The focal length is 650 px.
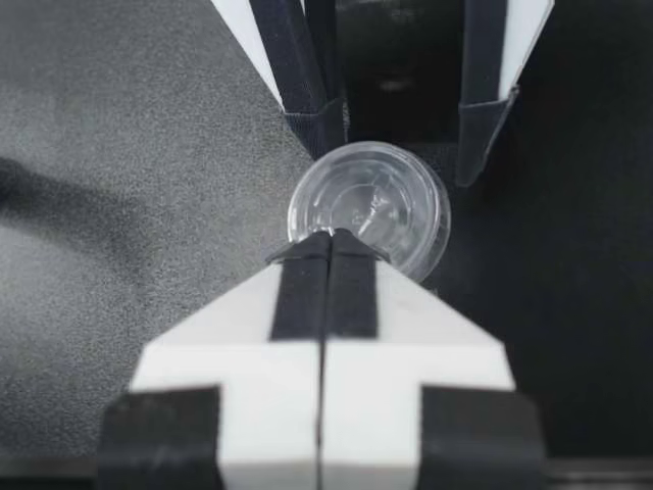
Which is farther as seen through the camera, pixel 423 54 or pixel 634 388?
pixel 423 54

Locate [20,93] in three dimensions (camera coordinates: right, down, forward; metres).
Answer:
(-0.136, -0.072, 0.292)

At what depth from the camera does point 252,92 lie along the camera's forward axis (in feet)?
0.81

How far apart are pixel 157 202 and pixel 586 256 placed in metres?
0.15

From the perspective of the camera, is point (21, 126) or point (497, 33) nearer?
point (497, 33)

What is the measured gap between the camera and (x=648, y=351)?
0.587 feet

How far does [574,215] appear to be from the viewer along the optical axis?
195mm

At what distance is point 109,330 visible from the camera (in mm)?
242

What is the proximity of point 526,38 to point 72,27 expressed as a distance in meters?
0.23

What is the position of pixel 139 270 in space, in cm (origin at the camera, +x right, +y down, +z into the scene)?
(-6.9, 0.6, 24.4)

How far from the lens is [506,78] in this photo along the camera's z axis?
0.486 ft

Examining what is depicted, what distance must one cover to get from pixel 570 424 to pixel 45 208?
0.21 meters

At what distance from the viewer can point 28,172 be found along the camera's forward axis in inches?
10.92

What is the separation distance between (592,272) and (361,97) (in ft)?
0.32

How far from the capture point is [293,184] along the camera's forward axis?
232 millimetres

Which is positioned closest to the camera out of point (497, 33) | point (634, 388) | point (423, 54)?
point (497, 33)

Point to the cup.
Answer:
[369,209]

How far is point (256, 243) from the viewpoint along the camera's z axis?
23.0cm
